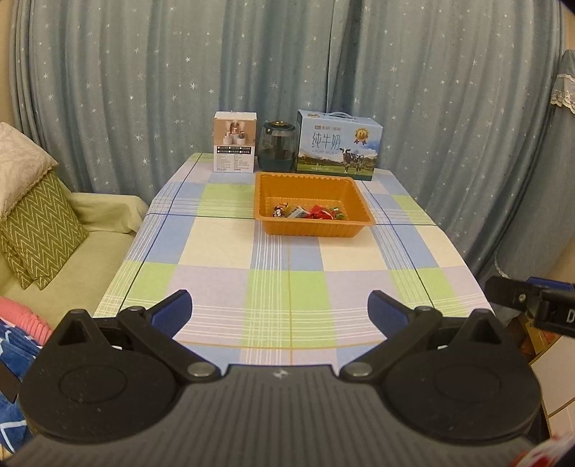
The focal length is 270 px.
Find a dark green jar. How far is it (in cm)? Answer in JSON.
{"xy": [277, 146], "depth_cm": 82.3}
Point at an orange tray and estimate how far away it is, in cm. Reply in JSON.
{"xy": [313, 230], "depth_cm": 59.8}
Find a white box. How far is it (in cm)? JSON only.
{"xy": [234, 147], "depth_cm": 81.5}
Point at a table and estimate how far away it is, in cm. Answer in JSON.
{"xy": [216, 248], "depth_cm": 55.7}
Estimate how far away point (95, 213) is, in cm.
101.0
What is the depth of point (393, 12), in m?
0.70
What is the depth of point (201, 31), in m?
0.75
